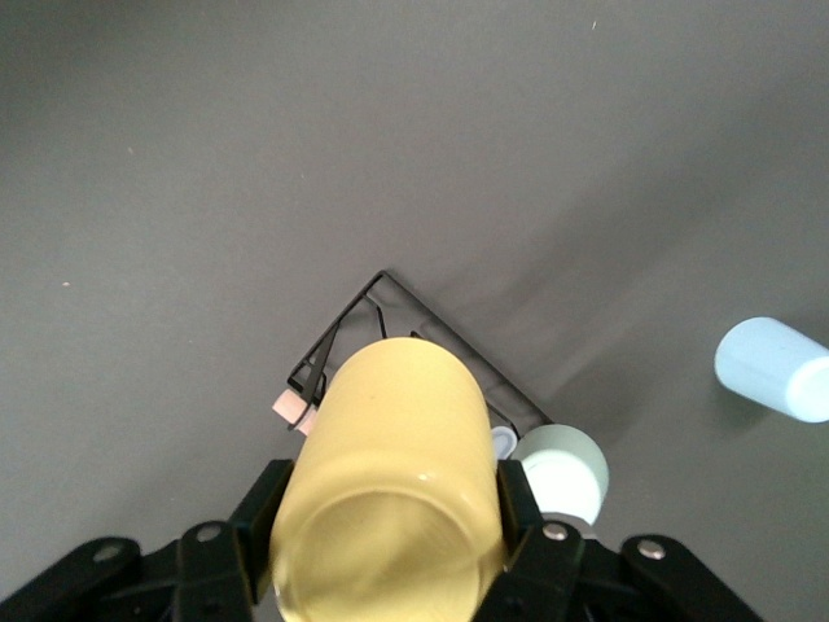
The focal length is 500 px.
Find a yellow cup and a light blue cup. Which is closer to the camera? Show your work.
Yellow cup: pixel (390, 493), depth ≈ 12.6 cm
Light blue cup: pixel (776, 369), depth ≈ 40.4 cm
Comparison: 12.6 < 40.4
Answer: yellow cup
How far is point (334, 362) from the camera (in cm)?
45.1
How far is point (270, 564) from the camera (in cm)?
13.1
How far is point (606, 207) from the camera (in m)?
0.43
